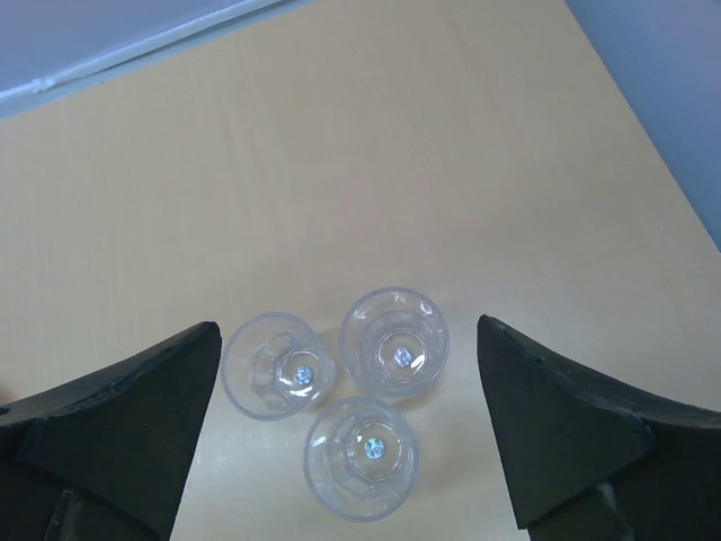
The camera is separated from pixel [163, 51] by 46.4 centimeters.
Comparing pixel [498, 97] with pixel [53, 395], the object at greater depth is pixel [498, 97].
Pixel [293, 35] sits 43.4 centimeters from the camera.
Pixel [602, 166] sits 34.2 centimeters from the camera.
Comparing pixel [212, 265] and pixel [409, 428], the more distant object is pixel [212, 265].
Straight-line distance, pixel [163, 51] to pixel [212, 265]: 26.0 centimeters.
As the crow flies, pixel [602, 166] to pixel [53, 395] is 37.1 centimeters.
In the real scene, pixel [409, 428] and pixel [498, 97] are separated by 27.8 centimeters, point to point.
